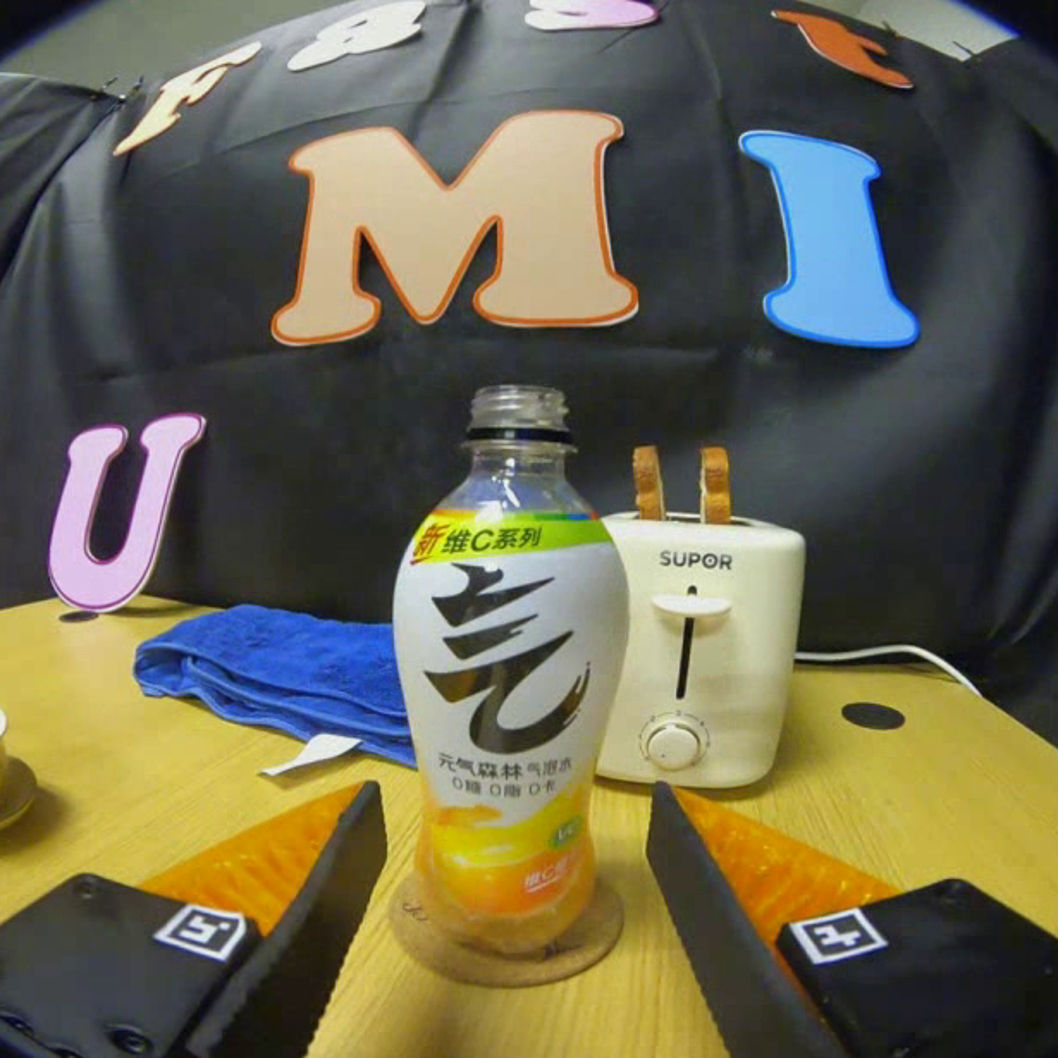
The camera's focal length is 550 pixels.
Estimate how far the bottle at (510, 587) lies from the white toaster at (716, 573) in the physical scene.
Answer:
roughly 0.166 m
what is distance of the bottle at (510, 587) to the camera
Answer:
roughly 0.123 m
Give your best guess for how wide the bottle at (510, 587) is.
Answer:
roughly 0.056 m
